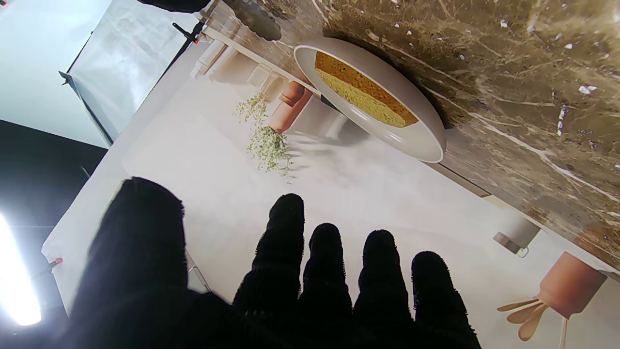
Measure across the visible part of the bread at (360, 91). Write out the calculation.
True span: about 15.1 cm
Endpoints: (315, 60), (408, 124)
Apparent span = sqrt((408 - 315)^2 + (124 - 60)^2) = 113 px
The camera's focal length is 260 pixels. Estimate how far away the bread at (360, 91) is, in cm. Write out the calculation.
Depth = focal length * true span / apparent span = 260 * 15.1 / 113 = 34.7 cm
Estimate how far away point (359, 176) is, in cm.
68.1
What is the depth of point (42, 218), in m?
2.525
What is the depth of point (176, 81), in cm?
112.8
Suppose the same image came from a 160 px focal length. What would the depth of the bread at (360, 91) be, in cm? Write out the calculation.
Depth = focal length * true span / apparent span = 160 * 15.1 / 113 = 21.4 cm
